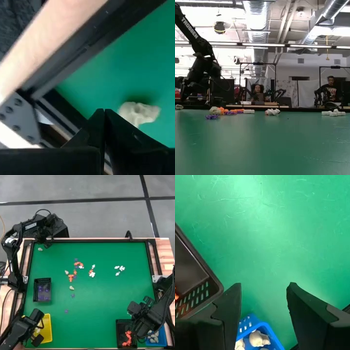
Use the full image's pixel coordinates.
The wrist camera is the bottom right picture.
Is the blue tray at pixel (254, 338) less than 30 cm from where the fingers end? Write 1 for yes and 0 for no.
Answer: 1
